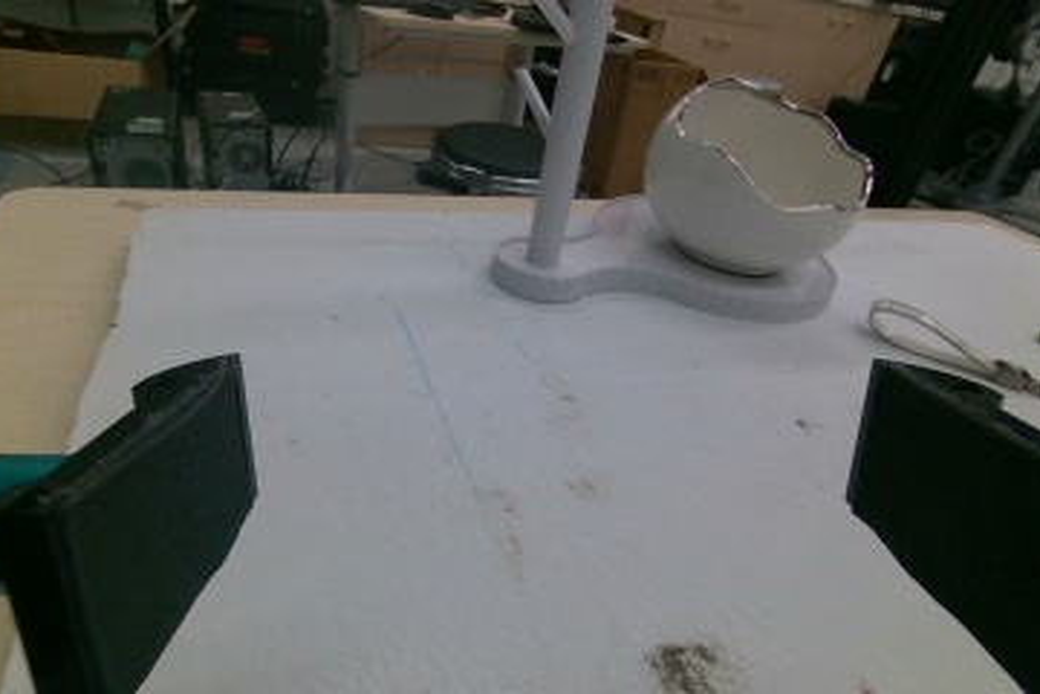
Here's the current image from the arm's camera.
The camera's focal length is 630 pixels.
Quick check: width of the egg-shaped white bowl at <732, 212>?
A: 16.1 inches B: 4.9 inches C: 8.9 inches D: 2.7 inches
B

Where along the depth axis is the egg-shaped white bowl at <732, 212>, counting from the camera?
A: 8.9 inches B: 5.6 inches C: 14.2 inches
C

